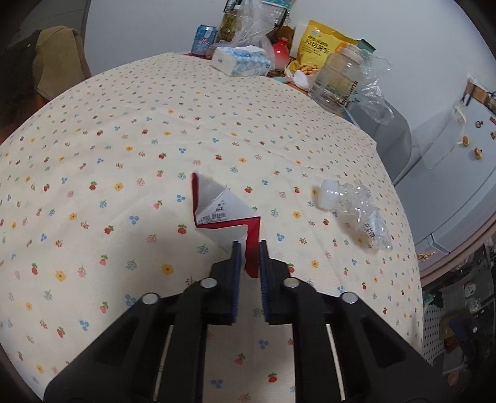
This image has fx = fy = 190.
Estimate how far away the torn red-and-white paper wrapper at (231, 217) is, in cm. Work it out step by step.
Physical span: about 3.6 cm
Edge pixels: (212, 240), (244, 203)
Span in pixels = sqrt((244 - 212)^2 + (240 - 203)^2) = 49 px
Depth = focal length * physical span / span in pixels = 190 * 3.6 / 49 = 14.0 cm
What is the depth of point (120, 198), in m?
0.125
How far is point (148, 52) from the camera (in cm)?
77.2
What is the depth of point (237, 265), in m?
0.093
